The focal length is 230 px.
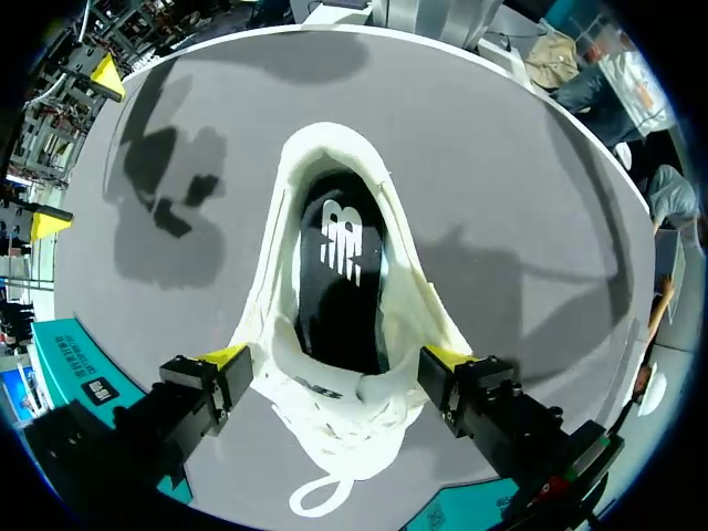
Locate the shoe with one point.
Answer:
(333, 443)

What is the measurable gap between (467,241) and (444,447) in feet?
0.788

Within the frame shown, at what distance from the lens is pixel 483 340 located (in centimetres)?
20.0

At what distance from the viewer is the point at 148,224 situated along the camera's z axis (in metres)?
0.222

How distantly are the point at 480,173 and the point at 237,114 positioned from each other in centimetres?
29.0

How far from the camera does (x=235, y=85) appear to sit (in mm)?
224

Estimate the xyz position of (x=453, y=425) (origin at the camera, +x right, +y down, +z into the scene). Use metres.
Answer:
(0.040, 0.059, 0.065)

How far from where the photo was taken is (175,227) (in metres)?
0.219

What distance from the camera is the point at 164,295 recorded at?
0.217 m

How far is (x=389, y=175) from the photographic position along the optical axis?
0.210 meters

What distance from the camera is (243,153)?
218mm

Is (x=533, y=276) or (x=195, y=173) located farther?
(x=195, y=173)

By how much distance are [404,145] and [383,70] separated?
12.4 centimetres

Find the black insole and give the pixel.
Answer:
(344, 277)

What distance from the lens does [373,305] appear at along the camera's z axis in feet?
0.530

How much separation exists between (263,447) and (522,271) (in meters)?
0.360

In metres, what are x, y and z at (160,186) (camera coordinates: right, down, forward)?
(-0.242, -0.103, 0.223)
